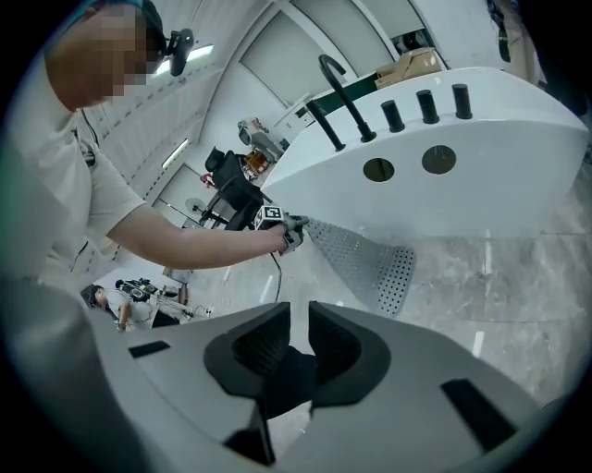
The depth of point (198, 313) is 202.5 cm.
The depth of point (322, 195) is 67.5 cm.
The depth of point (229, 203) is 154.8 cm.
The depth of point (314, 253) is 105.1 cm.
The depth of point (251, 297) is 130.2 cm.
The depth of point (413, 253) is 59.8 cm.
